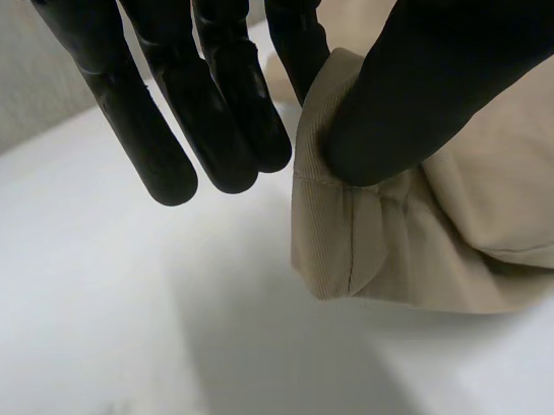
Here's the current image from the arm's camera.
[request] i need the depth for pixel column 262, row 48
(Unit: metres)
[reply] Roughly 0.589 m.
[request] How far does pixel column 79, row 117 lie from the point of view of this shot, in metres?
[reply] It's 0.636 m away.
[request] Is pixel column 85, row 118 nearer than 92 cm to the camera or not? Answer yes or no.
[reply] yes
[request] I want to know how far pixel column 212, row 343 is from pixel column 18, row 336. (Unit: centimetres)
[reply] Best guess: 14.8 cm.
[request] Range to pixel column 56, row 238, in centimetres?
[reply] 34.9 cm from the camera.
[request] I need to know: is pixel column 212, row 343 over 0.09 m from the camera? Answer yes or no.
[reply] yes
